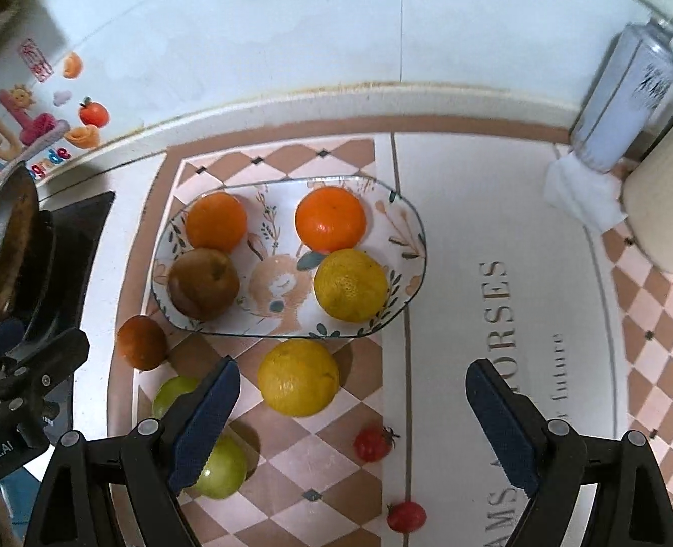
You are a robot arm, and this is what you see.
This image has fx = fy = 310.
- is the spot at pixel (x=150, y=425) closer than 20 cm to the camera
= Yes
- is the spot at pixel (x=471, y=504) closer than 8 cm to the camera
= No
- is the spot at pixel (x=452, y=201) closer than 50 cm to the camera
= Yes
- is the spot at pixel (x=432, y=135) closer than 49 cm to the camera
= Yes
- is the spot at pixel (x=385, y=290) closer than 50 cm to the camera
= Yes
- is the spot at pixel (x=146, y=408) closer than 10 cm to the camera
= No
